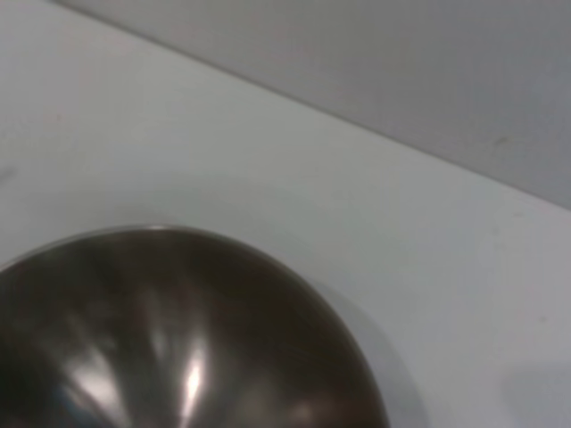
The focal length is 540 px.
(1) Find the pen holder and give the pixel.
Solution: Can't see any pen holder
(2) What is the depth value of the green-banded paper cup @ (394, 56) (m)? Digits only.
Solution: No green-banded paper cup in view
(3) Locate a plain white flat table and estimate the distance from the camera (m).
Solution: (268, 160), 0.402 metres
